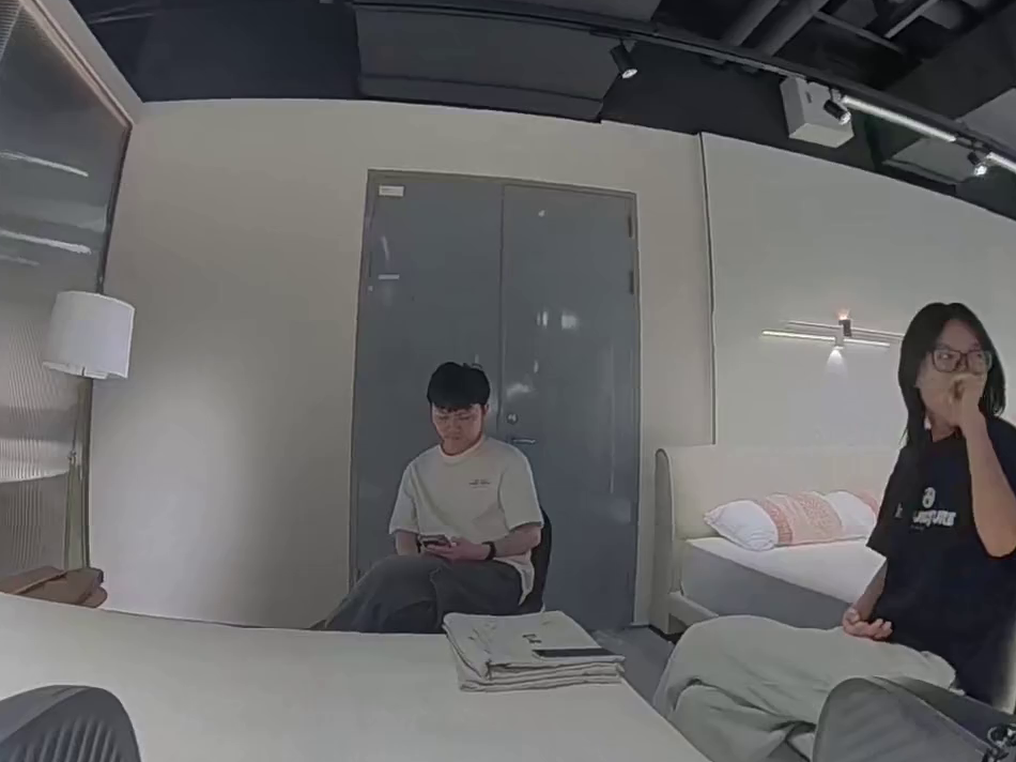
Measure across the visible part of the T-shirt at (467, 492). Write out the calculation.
Real size ≈ 46.0 cm
Opposite edges: (396, 505), (534, 481)
Size in pixels = sqrt((534 - 396)^2 + (505 - 481)^2) = 140 px
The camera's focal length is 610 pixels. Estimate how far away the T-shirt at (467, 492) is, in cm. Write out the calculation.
Depth = focal length * real size / size in pixels = 610 * 46.0 / 140 = 200.4 cm
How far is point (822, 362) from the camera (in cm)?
322.0
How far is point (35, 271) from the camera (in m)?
2.109
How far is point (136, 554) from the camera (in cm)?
261.2
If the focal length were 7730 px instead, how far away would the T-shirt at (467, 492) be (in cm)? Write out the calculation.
Depth = focal length * real size / size in pixels = 7730 * 46.0 / 140 = 2539.9 cm
